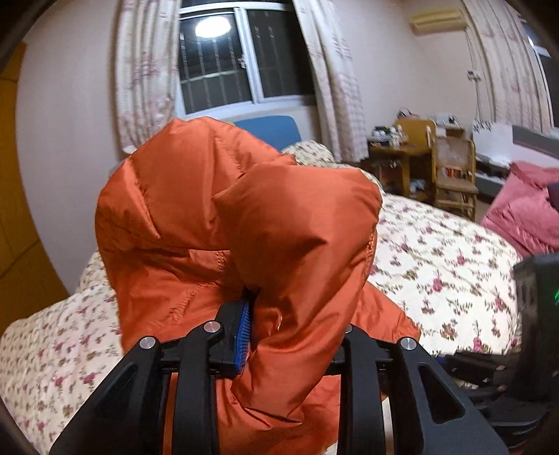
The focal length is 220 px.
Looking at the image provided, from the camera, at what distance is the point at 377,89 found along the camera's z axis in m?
1.501

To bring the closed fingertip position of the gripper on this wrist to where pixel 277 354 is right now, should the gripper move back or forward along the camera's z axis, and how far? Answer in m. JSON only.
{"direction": "back", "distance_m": 0.062}

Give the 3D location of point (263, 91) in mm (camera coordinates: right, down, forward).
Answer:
(-108, -1025, 1295)

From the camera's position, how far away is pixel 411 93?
1.640m

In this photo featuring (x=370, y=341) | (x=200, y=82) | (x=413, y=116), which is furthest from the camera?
(x=413, y=116)

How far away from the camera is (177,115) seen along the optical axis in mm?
1122

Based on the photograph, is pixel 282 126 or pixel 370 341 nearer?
pixel 370 341

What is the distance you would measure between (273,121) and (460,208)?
1430 millimetres

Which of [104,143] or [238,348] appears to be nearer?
[238,348]

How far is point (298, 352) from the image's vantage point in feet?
0.221

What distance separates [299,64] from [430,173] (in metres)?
1.342

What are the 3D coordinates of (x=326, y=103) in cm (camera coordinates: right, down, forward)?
(32.3, -87.6, 122.1)

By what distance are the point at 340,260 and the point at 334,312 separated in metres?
0.019

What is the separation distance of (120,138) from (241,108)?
0.822 meters

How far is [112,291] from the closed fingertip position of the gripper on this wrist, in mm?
480

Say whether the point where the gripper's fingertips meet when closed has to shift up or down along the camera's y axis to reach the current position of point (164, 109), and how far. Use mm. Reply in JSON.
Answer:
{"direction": "up", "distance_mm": 733}

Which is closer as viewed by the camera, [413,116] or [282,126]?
[282,126]

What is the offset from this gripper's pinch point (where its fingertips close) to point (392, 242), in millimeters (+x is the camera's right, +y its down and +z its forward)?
(230, -18, 260)

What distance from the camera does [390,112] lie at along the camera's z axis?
5.318 feet

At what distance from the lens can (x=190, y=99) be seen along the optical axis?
120.3 cm

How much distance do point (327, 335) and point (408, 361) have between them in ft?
0.106

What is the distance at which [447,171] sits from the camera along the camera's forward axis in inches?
52.02

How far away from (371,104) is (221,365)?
6.790 feet

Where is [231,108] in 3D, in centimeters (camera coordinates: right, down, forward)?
(-32.0, -85.6, 126.0)

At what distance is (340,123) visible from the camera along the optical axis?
4.191 ft

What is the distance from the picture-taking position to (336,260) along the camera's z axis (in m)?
0.074

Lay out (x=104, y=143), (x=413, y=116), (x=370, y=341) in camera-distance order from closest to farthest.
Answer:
(x=370, y=341) < (x=104, y=143) < (x=413, y=116)
